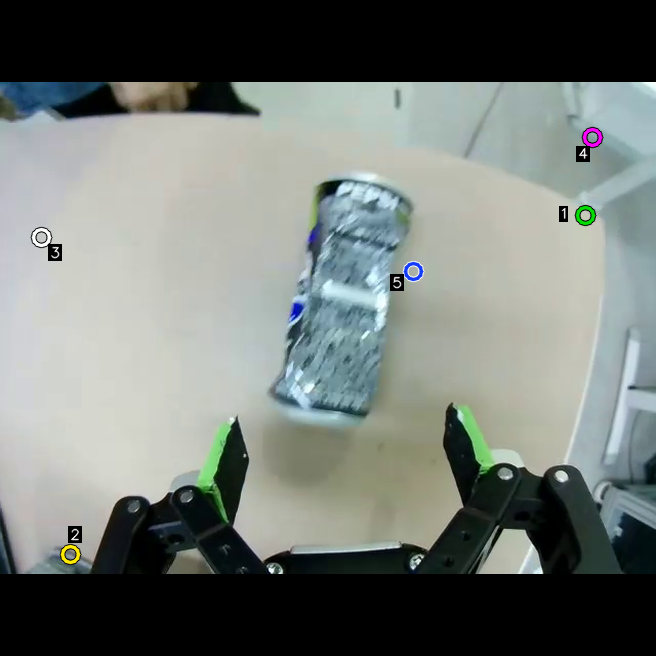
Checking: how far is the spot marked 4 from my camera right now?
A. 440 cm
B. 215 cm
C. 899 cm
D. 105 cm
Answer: D
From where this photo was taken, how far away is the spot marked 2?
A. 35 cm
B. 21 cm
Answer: B
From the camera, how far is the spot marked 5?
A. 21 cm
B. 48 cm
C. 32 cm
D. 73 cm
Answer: A
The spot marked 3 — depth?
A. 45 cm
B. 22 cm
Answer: B
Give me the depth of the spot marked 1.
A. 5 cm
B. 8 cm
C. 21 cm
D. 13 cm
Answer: C
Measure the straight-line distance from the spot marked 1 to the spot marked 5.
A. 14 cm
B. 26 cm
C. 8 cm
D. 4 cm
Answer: A
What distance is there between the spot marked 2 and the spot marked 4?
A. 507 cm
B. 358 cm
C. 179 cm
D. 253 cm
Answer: C
